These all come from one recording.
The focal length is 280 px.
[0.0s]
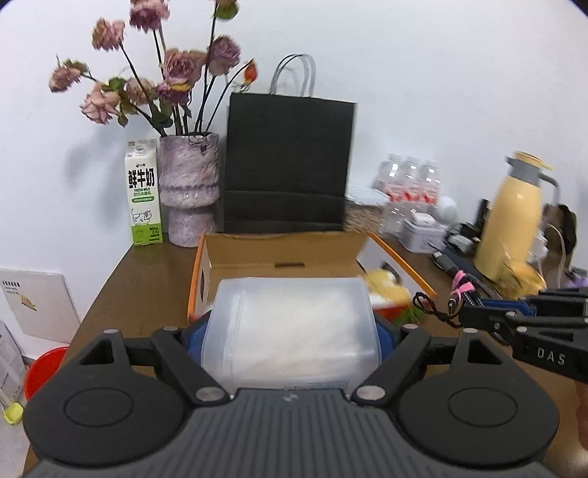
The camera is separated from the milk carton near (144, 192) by 50 cm.
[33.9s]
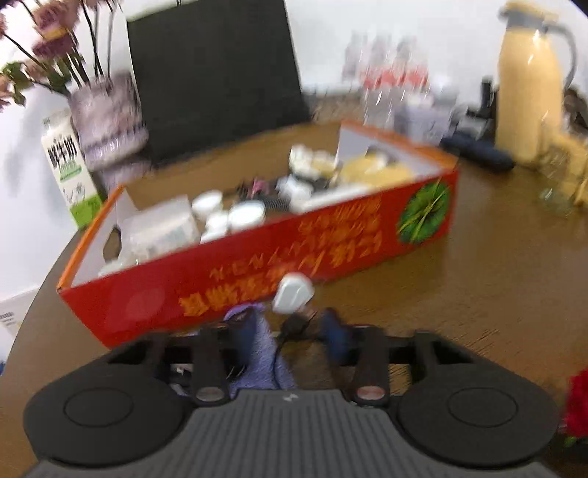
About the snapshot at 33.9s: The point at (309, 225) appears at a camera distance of 17 cm.
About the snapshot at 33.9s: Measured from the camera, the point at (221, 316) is 19 cm away.
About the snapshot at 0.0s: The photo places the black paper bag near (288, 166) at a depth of 52 cm.
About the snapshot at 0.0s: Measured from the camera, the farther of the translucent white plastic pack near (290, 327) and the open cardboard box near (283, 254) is the open cardboard box.
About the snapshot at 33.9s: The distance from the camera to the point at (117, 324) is 16 cm.
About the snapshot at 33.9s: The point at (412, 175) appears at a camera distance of 21 cm.
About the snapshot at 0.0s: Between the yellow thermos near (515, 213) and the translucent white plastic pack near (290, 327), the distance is 59 cm.
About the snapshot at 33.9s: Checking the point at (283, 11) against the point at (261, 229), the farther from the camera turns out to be the point at (283, 11).
